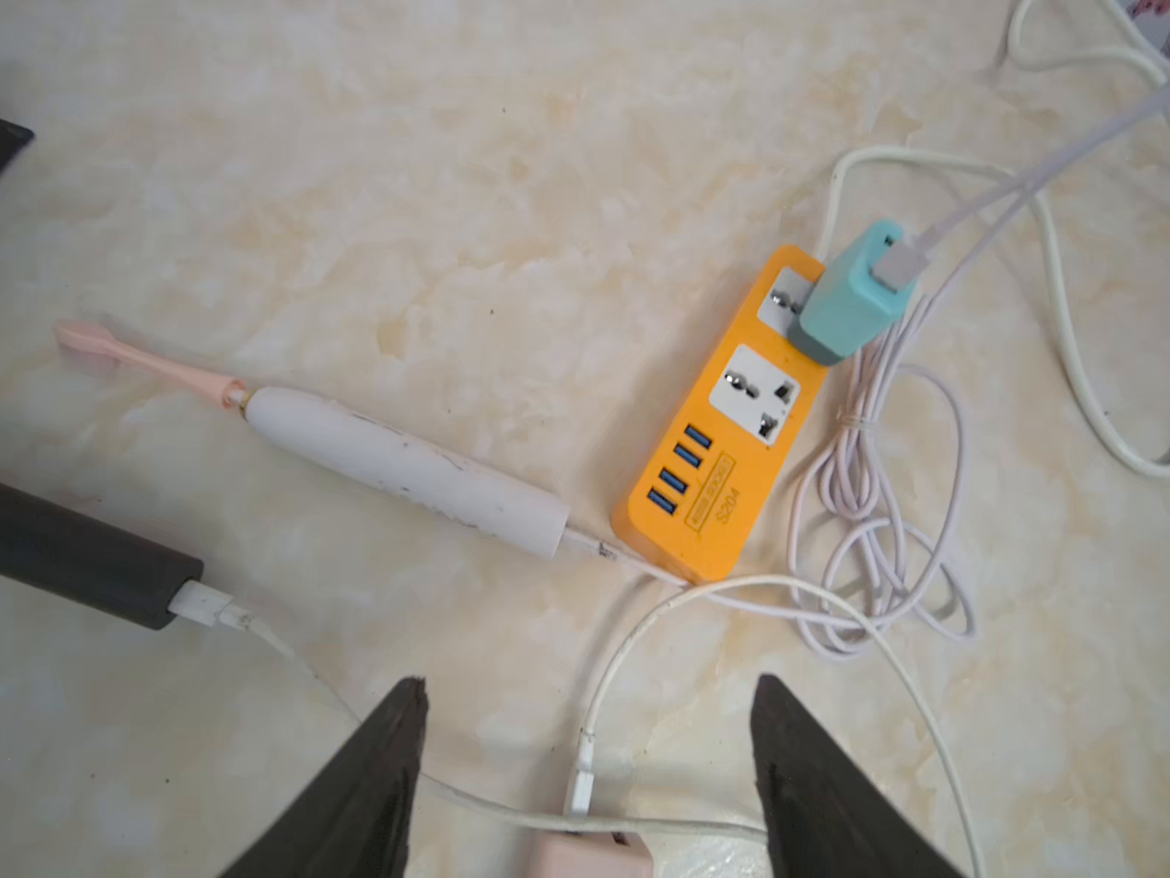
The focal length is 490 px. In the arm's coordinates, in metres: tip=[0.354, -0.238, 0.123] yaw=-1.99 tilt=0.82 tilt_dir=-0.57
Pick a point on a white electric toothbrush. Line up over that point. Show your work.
White electric toothbrush: at (405, 472)
Where the gripper would land: (546, 657)
Error right in the image ≈ -0.059 m
Error up in the image ≈ 0.064 m
Image right, in the arm's axes = (cos(yaw), sin(yaw)) = (cos(-1.99), sin(-1.99)) = (-0.407, -0.913)
Image up, in the arm's axes = (-sin(yaw), cos(yaw)) = (0.913, -0.407)
Move = error right × image right + error up × image up = -0.059 × (-0.407, -0.913) + 0.064 × (0.913, -0.407) = (0.082, 0.028) m
New position = tip + move = (0.354, -0.238) + (0.082, 0.028) = (0.436, -0.210) m
Distance to move = √(0.082² + 0.028²) = 0.087 m
Lined up before moving (within 0.02 m)? 0.087 ≥ 0.02, so no
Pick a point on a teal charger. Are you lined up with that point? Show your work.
Teal charger: at (853, 295)
Where the gripper would land: (546, 657)
Error right in the image ≈ 0.108 m
Error up in the image ≈ 0.124 m
Image right, in the arm's axes = (cos(yaw), sin(yaw)) = (cos(-1.99), sin(-1.99)) = (-0.407, -0.913)
Image up, in the arm's axes = (-sin(yaw), cos(yaw)) = (0.913, -0.407)
Move = error right × image right + error up × image up = 0.108 × (-0.407, -0.913) + 0.124 × (0.913, -0.407) = (0.069, -0.149) m
New position = tip + move = (0.354, -0.238) + (0.069, -0.149) = (0.423, -0.387) m
Distance to move = √(0.069² + (-0.149)²) = 0.164 m
Lined up (within 0.02 m)? 0.164 ≥ 0.02, so no
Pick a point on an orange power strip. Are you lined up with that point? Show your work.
Orange power strip: at (724, 424)
Where the gripper would land: (546, 657)
Error right in the image ≈ 0.071 m
Error up in the image ≈ 0.087 m
Image right, in the arm's axes = (cos(yaw), sin(yaw)) = (cos(-1.99), sin(-1.99)) = (-0.407, -0.913)
Image up, in the arm's axes = (-sin(yaw), cos(yaw)) = (0.913, -0.407)
Move = error right × image right + error up × image up = 0.071 × (-0.407, -0.913) + 0.087 × (0.913, -0.407) = (0.051, -0.100) m
New position = tip + move = (0.354, -0.238) + (0.051, -0.100) = (0.405, -0.338) m
Distance to move = √(0.051² + (-0.100)²) = 0.112 m
Lined up (within 0.02 m)? 0.112 ≥ 0.02, so no
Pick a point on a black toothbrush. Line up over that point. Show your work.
Black toothbrush: at (39, 544)
Where the gripper would land: (546, 657)
Error right in the image ≈ -0.174 m
Error up in the image ≈ 0.036 m
Image right, in the arm's axes = (cos(yaw), sin(yaw)) = (cos(-1.99), sin(-1.99)) = (-0.407, -0.913)
Image up, in the arm's axes = (-sin(yaw), cos(yaw)) = (0.913, -0.407)
Move = error right × image right + error up × image up = -0.174 × (-0.407, -0.913) + 0.036 × (0.913, -0.407) = (0.104, 0.144) m
New position = tip + move = (0.354, -0.238) + (0.104, 0.144) = (0.458, -0.094) m
Distance to move = √(0.104² + 0.144²) = 0.178 m
Lined up before moving (within 0.02 m)? 0.178 ≥ 0.02, so no
